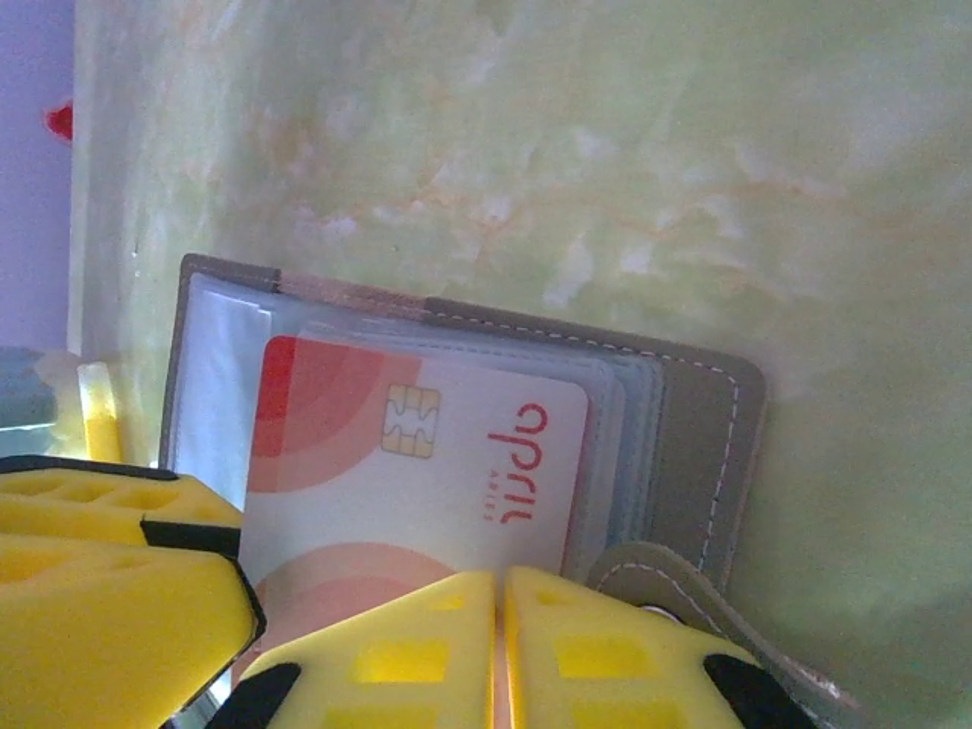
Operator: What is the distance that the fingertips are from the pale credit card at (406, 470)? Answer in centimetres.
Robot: 2.5 cm
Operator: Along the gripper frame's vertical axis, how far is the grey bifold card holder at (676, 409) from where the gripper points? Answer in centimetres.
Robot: Up by 2.8 cm
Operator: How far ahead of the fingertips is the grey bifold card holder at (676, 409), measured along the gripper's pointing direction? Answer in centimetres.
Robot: 1.0 cm
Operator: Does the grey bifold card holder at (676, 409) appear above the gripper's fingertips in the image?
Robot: Yes
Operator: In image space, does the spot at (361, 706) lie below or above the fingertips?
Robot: Below
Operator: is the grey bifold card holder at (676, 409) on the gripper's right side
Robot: Yes
